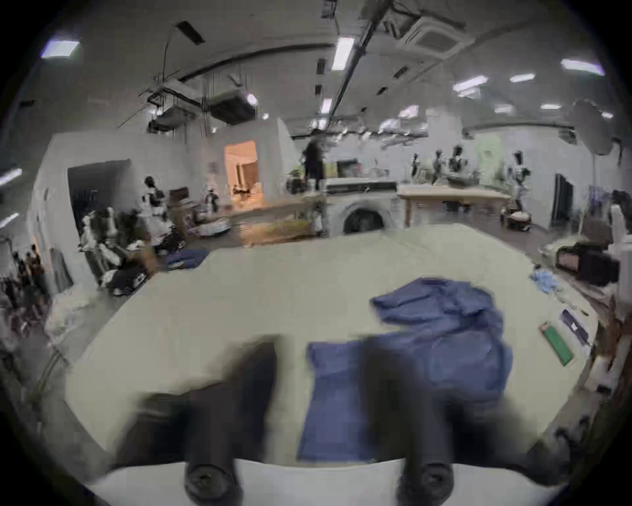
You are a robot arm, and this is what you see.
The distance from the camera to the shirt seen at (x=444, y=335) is 13.4 in.
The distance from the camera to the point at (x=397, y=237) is 37.0 in.
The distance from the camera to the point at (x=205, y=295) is 23.6 in.
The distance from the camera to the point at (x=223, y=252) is 39.6 in.
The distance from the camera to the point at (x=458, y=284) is 18.7 in.
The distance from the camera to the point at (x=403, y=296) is 18.8 in.
